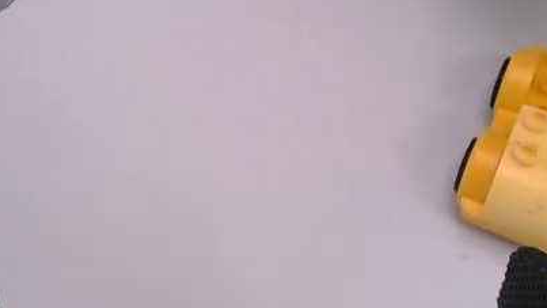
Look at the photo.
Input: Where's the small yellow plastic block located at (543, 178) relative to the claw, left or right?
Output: right
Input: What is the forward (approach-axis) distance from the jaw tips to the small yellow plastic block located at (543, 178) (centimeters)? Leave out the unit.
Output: 9
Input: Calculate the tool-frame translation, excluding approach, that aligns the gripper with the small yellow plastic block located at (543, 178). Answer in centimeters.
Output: 11 to the right, then 5 down
